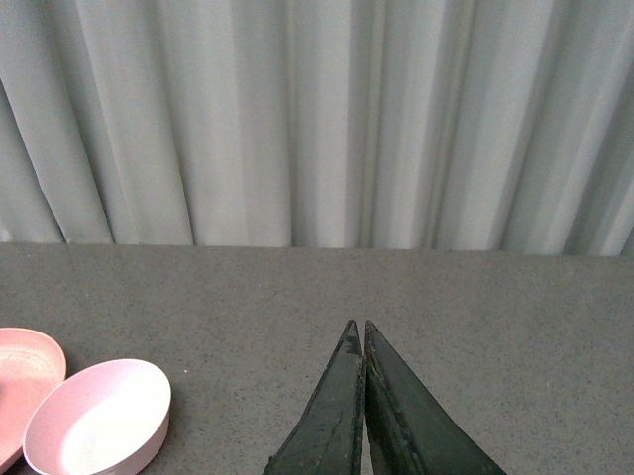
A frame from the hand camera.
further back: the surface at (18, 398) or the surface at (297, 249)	the surface at (297, 249)
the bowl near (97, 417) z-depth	39.6 centimeters
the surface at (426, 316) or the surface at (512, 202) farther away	the surface at (512, 202)
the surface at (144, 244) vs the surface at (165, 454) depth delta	32.8 centimeters
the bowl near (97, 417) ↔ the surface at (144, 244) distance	36.2 centimeters
